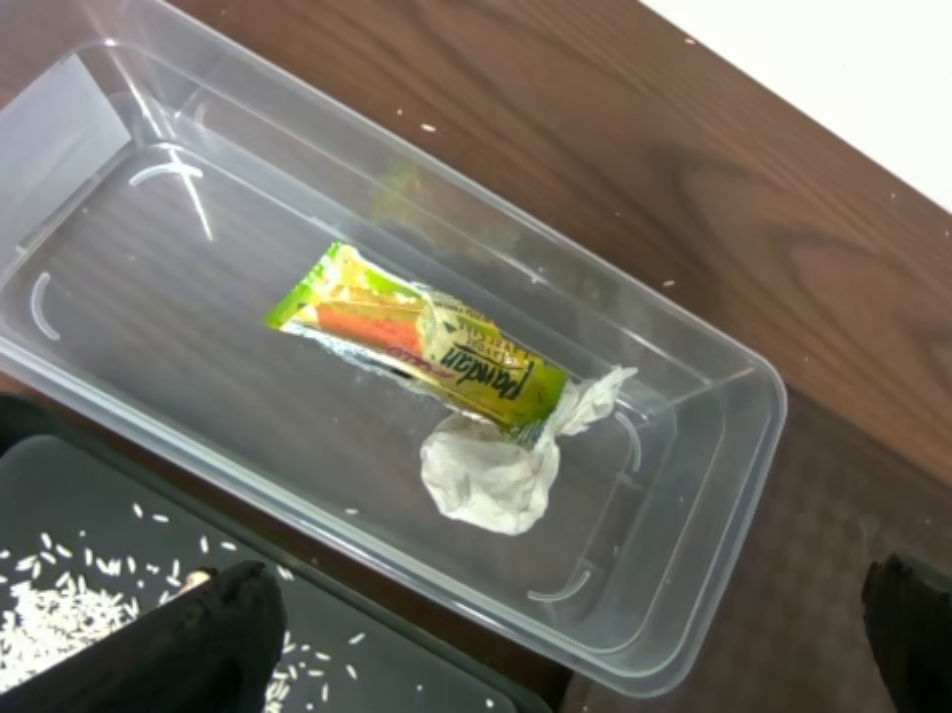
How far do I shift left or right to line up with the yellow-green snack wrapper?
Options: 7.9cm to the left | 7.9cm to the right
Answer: 7.9cm to the left
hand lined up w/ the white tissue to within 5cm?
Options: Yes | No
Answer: No
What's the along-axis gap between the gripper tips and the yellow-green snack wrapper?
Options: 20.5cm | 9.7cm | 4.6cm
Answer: 20.5cm
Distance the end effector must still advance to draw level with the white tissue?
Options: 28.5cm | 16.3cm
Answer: 16.3cm
